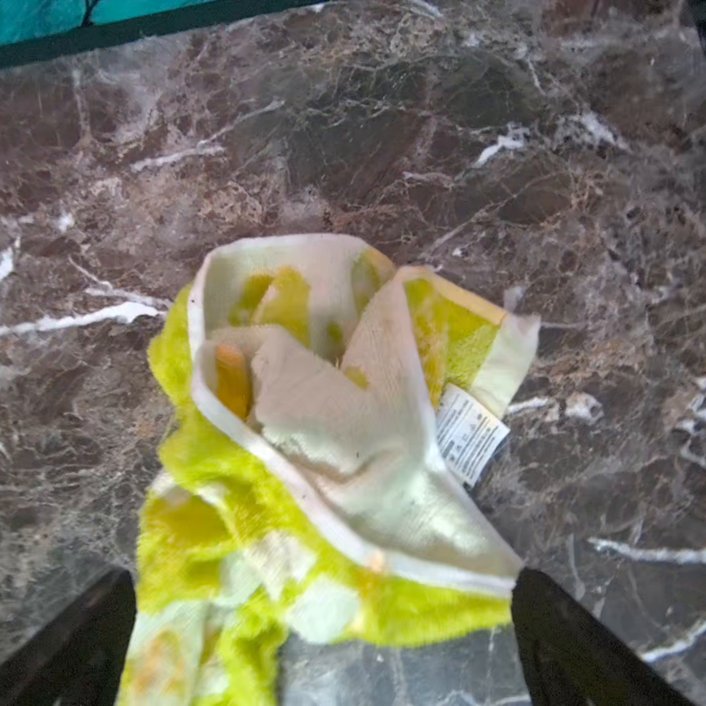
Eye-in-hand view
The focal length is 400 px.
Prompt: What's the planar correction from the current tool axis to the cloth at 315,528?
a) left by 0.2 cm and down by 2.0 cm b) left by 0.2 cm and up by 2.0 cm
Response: a

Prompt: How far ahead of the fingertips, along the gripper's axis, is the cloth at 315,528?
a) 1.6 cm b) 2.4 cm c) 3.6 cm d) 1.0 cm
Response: c

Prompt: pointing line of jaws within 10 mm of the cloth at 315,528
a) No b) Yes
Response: a

